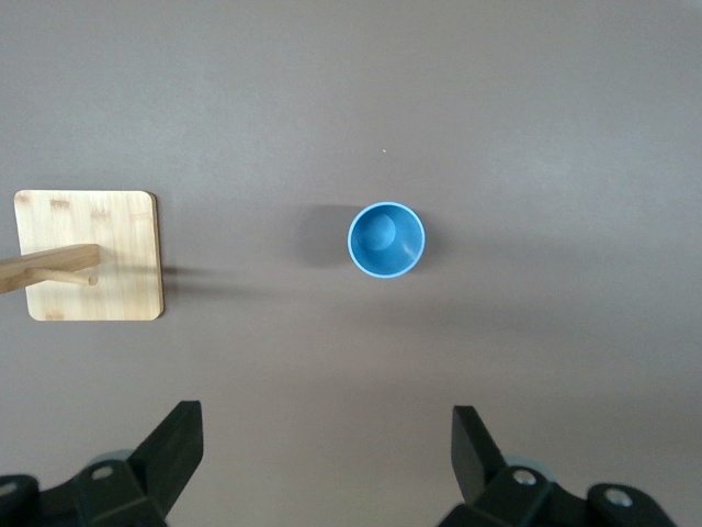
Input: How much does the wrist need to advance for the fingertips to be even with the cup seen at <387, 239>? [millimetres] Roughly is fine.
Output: 381 millimeters.
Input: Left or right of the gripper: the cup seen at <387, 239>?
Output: Right.
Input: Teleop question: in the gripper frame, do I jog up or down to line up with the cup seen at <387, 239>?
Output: Up.
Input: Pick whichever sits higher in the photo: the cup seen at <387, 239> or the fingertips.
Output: The cup seen at <387, 239>.
